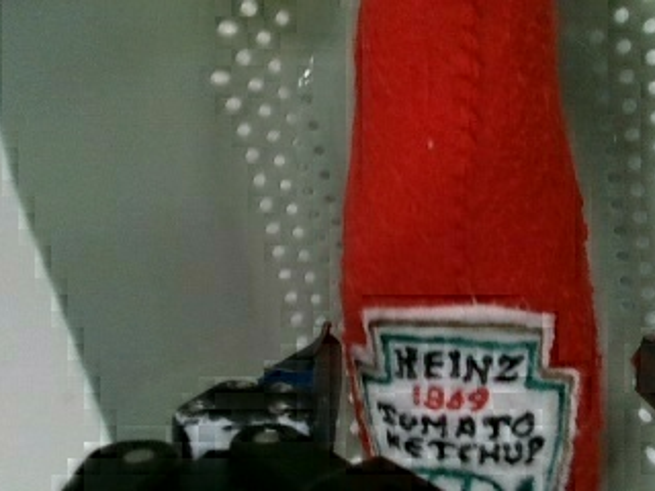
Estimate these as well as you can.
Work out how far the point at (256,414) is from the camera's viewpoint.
approximately 11.5 cm

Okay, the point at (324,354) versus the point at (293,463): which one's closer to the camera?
the point at (293,463)

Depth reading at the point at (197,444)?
approximately 11.2 cm

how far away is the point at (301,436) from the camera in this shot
approximately 10.5 cm

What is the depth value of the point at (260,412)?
approximately 11.6 cm

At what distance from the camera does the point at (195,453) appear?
approximately 11.0 cm

